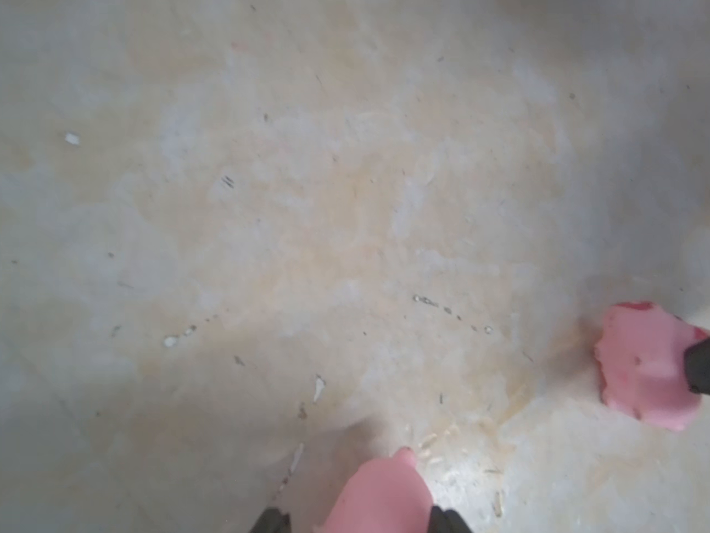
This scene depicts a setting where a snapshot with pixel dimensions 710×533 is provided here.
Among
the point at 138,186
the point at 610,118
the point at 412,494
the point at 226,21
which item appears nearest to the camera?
the point at 412,494

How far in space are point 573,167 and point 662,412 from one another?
0.324 feet

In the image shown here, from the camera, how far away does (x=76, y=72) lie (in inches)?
4.54

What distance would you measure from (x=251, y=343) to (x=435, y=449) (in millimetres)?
72

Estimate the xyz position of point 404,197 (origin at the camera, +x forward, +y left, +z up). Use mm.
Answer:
(141, -18, 23)

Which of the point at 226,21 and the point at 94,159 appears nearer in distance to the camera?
the point at 94,159

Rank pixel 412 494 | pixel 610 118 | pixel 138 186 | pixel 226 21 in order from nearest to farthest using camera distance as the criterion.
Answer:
pixel 412 494, pixel 138 186, pixel 226 21, pixel 610 118

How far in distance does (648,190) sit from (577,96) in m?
0.053

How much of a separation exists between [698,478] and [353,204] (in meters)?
0.187

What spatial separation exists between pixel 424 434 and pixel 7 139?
15.2cm

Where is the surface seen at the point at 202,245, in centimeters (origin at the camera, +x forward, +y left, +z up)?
(11.5, 4.8, 0.5)

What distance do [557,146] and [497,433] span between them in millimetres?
118

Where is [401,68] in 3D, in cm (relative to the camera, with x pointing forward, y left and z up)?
(15.2, -1.8, 7.1)

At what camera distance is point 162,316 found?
0.108 metres

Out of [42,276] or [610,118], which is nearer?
[42,276]

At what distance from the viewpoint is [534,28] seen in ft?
0.586

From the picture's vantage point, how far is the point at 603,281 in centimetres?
16.3

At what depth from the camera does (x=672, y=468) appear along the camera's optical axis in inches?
6.08

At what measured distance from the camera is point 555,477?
13.7 centimetres

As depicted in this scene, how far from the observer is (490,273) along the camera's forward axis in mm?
146

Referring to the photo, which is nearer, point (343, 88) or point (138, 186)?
point (138, 186)

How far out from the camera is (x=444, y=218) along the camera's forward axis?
14.5cm

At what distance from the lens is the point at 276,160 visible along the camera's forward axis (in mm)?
129
